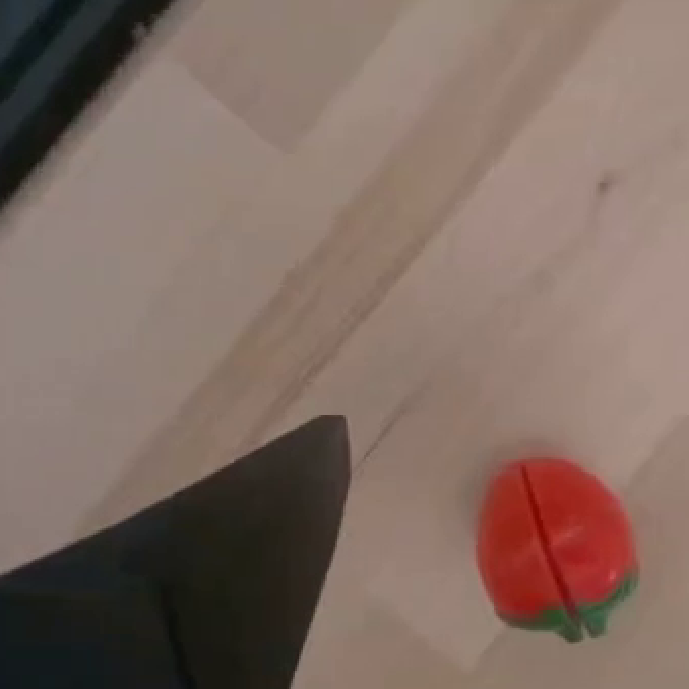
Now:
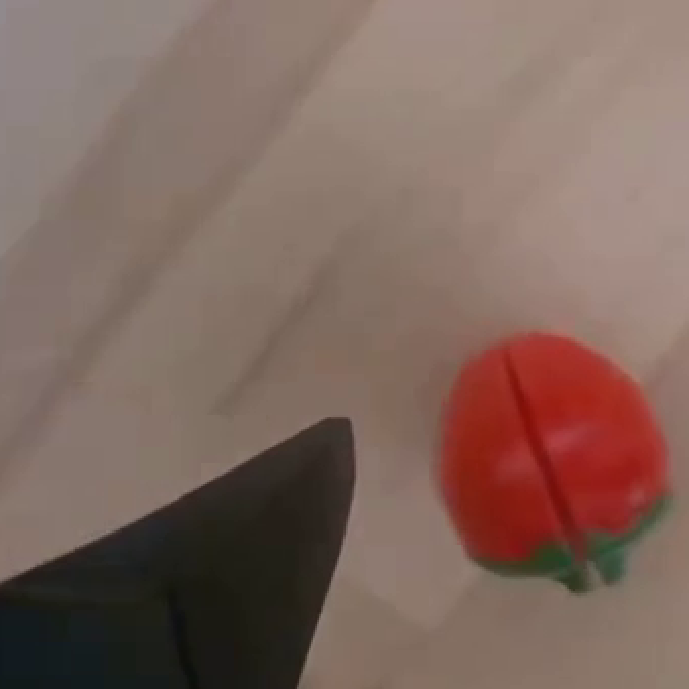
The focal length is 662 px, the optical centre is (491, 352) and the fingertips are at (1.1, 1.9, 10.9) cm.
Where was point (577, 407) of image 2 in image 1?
[572, 511]
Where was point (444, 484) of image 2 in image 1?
[481, 563]
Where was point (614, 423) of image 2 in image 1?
[598, 523]
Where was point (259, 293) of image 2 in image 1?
[357, 422]
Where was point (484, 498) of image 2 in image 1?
[507, 575]
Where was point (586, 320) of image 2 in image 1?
[582, 444]
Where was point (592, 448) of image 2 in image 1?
[581, 540]
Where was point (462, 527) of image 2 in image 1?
[492, 594]
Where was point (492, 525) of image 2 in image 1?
[513, 593]
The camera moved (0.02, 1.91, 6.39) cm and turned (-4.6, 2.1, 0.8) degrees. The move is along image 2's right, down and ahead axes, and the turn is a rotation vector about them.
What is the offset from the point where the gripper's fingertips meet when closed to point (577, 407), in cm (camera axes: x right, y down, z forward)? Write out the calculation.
In image 1: (572, 511)
Lens distortion: small
With the camera's turn undone = (572, 511) rotated by (4.6, -2.1, -0.8) degrees = (548, 454)
Parallax in y = 454 - 407 = 47 px
Pixels from centre = 454 - 352 = 102 px
Depth = (focal length * move down - pixels from centre * move ahead) / parallax = (662 * 1.91 - 102 * 6.39) / 47 = (1264.42 - 651.78) / 47 = 612.64 / 47 = 13.0 cm
Right of the camera = (x - centre x) * depth / focal length = (577 - 491) * 13.0 / 662 = 1.7 cm
Down from the camera = (y - centre y) * depth / focal length = (407 - 352) * 13.0 / 662 = 1.1 cm
From the fingertips = (right, down, depth) - fingertips = (1.7, 1.1, 13.0) - (1.1, 1.9, 10.9) = (0.6, -0.8, 2.1) cm
Would the fingertips close on that exact spot? no
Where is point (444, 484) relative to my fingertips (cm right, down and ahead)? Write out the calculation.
In image 1: (481, 563)
Lens distortion: small
With the camera's turn undone = (481, 563) rotated by (4.6, -2.1, -0.8) degrees = (460, 506)
Parallax in y = 506 - 484 = 22 px
Pixels from centre = 506 - 352 = 154 px
Depth = (focal length * move down - pixels from centre * move ahead) / parallax = (662 * 1.91 - 154 * 6.39) / 22 = (1264.42 - 984.06) / 22 = 280.36 / 22 = 12.7 cm
Right of the camera = (x - centre x) * depth / focal length = (444 - 491) * 12.7 / 662 = -0.9 cm
Down from the camera = (y - centre y) * depth / focal length = (484 - 352) * 12.7 / 662 = 2.5 cm
From the fingertips = (right, down, depth) - fingertips = (-0.9, 2.5, 12.7) - (1.1, 1.9, 10.9) = (-2.0, 0.6, 1.8) cm
Would the fingertips close on that exact spot? maybe
